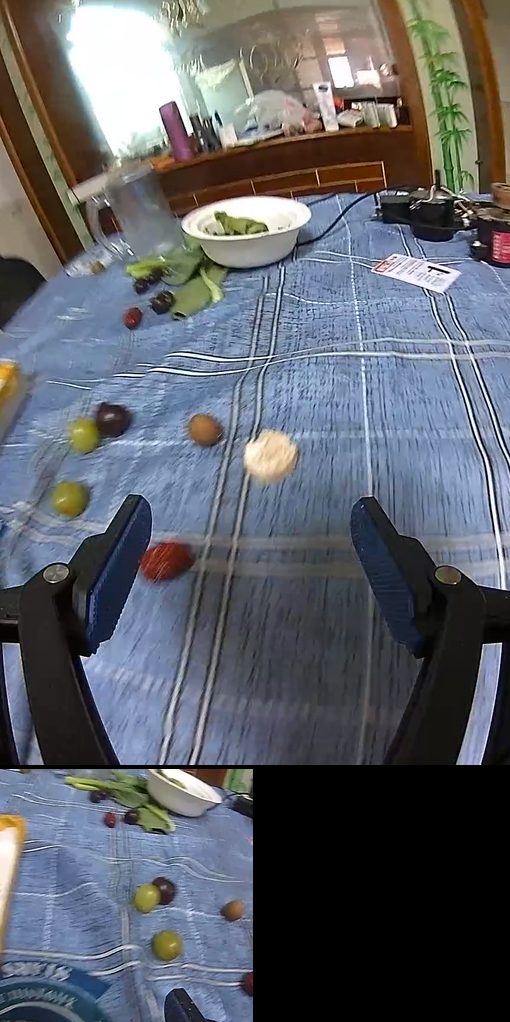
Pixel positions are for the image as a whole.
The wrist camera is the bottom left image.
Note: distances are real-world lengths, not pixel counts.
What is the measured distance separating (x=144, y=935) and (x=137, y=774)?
46.0 centimetres

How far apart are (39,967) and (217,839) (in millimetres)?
349

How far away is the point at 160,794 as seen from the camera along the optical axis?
45.6cm

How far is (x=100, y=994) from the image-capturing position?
196 millimetres

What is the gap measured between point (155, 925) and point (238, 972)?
9.1 centimetres

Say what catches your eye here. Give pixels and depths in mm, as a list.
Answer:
- yellow-rimmed tray [1,899]: 242 mm
- dark plum [164,889]: 280 mm

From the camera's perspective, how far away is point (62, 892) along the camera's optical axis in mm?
267

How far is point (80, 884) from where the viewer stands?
0.26 meters

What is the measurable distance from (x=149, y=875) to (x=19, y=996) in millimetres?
188

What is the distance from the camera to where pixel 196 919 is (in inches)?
11.14

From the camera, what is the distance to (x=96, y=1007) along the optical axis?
18.7 cm

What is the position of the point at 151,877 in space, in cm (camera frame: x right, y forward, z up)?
(2.7, 30.9, 1.9)

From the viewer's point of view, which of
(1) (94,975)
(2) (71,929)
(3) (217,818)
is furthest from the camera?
(3) (217,818)

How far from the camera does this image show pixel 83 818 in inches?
15.51

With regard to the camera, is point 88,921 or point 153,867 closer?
point 88,921

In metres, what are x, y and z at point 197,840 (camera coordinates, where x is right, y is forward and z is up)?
(0.104, 0.396, 0.078)

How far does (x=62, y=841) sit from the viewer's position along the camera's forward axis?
0.33m
